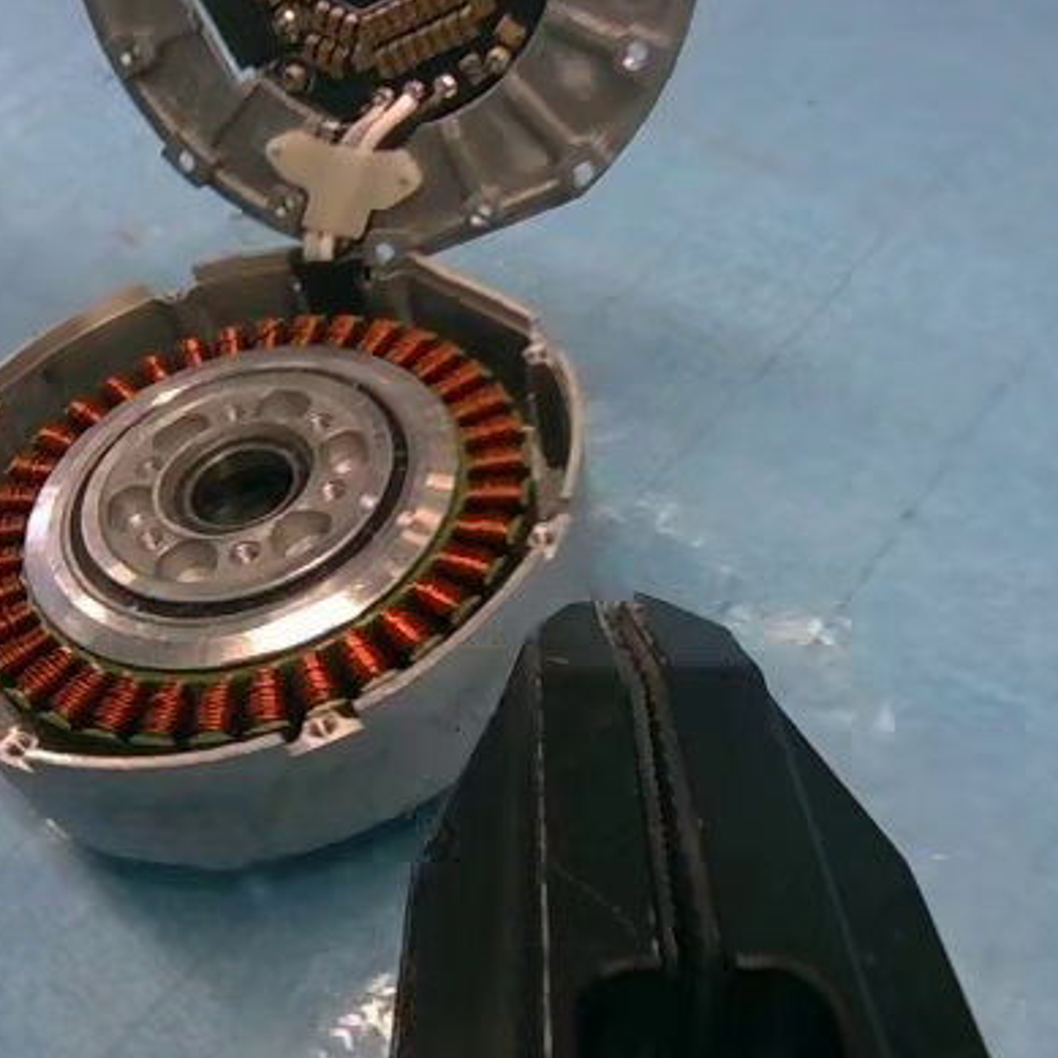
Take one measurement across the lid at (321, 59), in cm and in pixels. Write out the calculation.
Actual span ≈ 9.0 cm
Edge pixels: (107, 59), (678, 59)
Apparent span = 678 - 107 = 571 px
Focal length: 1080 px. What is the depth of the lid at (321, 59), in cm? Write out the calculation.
Depth = focal length · actual span / apparent span = 1080 · 9.0 / 571 = 17.0 cm
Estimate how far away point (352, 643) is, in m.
0.135
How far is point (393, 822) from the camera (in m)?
0.150
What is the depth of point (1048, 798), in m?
0.138
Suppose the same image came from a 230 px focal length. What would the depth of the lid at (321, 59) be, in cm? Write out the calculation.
Depth = focal length · actual span / apparent span = 230 · 9.0 / 571 = 3.6 cm
